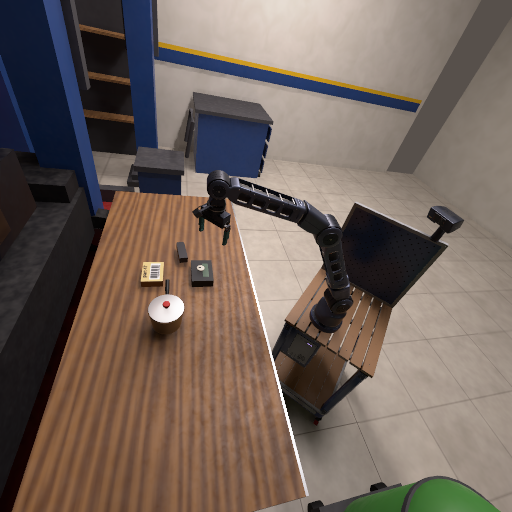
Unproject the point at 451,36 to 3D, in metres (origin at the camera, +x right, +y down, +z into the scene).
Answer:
(3.506, -3.937, 4.730)

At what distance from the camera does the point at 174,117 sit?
471.0 centimetres

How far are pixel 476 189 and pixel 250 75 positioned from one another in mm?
4957

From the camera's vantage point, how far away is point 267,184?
15.498 feet

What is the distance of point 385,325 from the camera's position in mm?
1711

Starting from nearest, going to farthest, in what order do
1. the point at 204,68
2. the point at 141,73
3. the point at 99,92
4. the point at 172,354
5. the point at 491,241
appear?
the point at 172,354, the point at 141,73, the point at 99,92, the point at 204,68, the point at 491,241

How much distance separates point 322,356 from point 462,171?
576.6 centimetres

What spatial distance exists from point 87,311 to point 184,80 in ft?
14.425

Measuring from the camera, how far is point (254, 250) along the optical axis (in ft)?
10.855

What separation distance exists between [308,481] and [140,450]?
128.7 cm

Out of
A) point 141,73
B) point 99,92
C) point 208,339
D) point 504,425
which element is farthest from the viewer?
point 99,92

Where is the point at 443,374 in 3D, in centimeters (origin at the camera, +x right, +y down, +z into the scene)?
(179.4, 113.4, 252.3)

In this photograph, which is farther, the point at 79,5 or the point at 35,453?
the point at 79,5

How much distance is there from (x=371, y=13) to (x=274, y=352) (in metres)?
5.477

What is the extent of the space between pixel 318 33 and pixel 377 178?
10.217 feet

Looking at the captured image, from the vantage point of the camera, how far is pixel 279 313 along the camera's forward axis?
8.740ft

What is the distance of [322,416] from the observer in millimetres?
1923

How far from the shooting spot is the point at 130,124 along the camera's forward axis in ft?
13.736

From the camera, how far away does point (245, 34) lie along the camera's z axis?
4.121 m

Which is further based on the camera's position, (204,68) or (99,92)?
(204,68)

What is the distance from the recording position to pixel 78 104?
5.713 feet

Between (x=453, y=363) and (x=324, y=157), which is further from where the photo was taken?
(x=324, y=157)

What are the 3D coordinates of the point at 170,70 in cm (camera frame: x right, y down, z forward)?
(-137.4, -298.1, 423.7)
